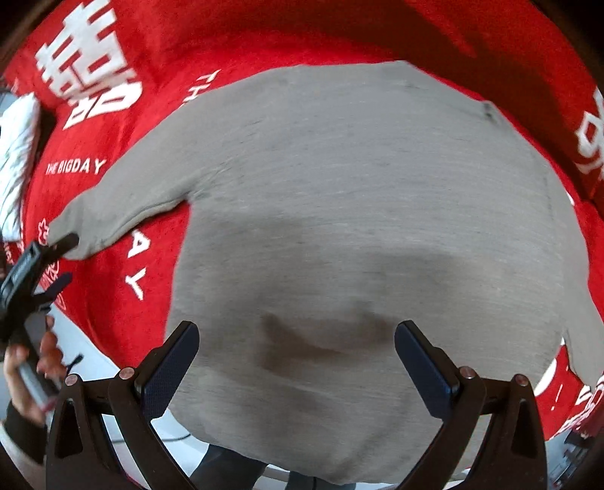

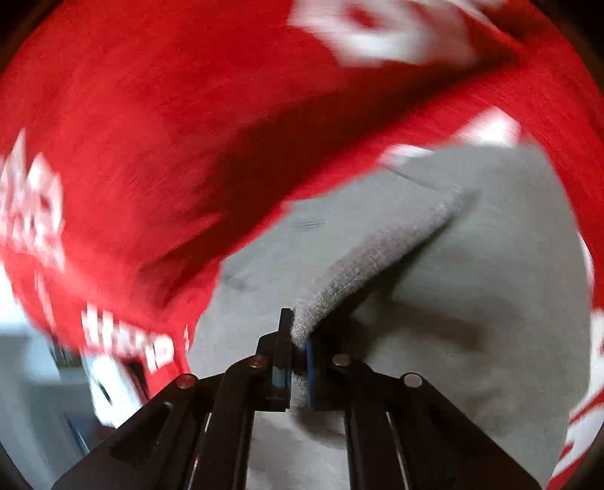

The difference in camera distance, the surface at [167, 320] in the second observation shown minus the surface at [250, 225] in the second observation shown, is 0.19 m.
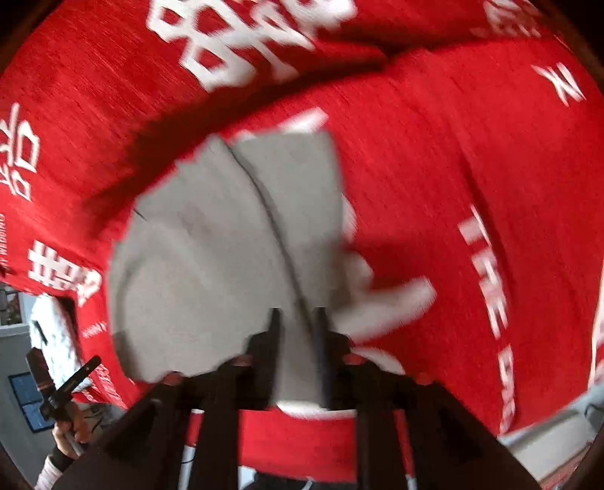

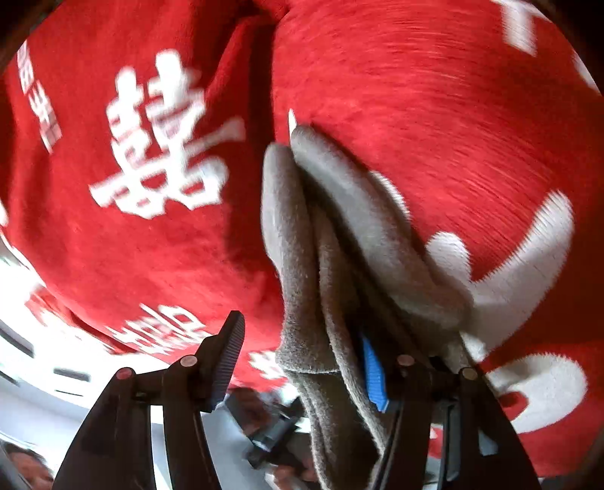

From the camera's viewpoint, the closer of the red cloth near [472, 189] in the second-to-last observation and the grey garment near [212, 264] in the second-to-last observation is the red cloth.
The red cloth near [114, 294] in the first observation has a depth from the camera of 0.21 m.
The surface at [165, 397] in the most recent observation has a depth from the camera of 0.05 m.
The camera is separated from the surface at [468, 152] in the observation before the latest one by 0.14 m.
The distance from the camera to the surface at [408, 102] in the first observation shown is 0.17 m.
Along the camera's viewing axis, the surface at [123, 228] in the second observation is 0.19 m out.
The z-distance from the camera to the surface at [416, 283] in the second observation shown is 0.14 m.
